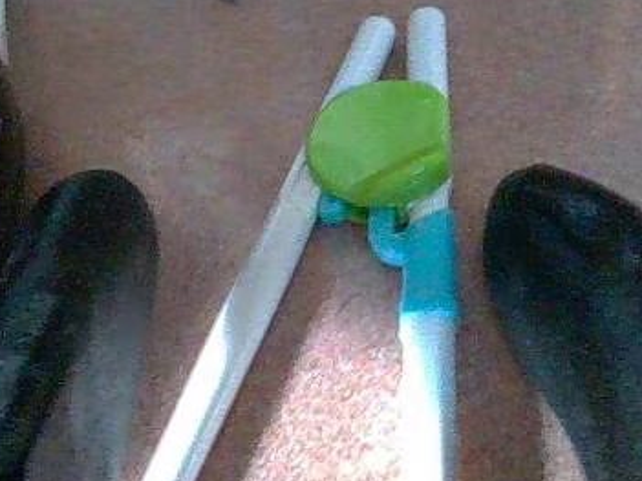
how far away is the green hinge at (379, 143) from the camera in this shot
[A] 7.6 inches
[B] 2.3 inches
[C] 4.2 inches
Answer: C
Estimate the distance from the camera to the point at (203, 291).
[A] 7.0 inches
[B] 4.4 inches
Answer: B
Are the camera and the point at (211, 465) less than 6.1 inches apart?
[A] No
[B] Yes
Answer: B
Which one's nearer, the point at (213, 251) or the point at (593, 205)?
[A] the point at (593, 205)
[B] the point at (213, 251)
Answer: A
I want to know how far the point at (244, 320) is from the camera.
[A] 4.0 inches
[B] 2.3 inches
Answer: A
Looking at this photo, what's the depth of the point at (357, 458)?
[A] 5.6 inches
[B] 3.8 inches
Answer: B
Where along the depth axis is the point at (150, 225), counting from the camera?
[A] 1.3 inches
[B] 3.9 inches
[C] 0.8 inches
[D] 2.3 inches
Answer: B
